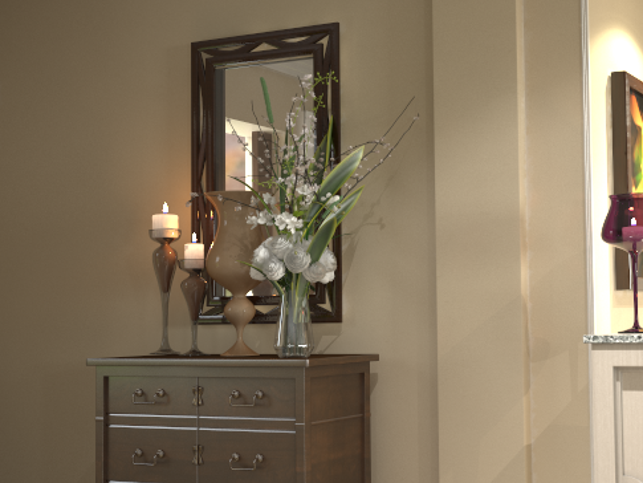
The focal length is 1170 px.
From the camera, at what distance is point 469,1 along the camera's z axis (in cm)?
362

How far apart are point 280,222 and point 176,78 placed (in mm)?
1011

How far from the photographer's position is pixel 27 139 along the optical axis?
4.65 m

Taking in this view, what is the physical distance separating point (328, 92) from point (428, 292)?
0.77 meters

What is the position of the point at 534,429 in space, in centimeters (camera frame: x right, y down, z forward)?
(64, 57, 350)

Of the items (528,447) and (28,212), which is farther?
(28,212)

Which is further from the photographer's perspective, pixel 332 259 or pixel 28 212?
pixel 28 212

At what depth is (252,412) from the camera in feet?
11.5

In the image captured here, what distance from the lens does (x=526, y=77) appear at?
11.7ft

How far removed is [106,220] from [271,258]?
1113 millimetres

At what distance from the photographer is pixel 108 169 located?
14.5 feet

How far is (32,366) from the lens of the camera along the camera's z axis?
180 inches

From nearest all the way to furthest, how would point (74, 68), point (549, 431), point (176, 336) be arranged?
point (549, 431) < point (176, 336) < point (74, 68)

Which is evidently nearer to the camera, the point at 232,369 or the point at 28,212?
the point at 232,369

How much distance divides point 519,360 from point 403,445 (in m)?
0.51

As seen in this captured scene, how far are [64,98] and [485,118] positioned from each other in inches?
69.8

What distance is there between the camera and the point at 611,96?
364 centimetres

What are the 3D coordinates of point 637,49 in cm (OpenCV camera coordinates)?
(108, -66, 395)

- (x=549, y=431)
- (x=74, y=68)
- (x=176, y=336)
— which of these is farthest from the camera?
(x=74, y=68)

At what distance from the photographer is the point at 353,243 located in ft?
12.7

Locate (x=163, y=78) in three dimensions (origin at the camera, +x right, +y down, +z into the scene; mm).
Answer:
(-562, -584, 4315)

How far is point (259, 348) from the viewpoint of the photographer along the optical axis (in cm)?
404

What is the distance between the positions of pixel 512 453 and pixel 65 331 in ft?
6.07
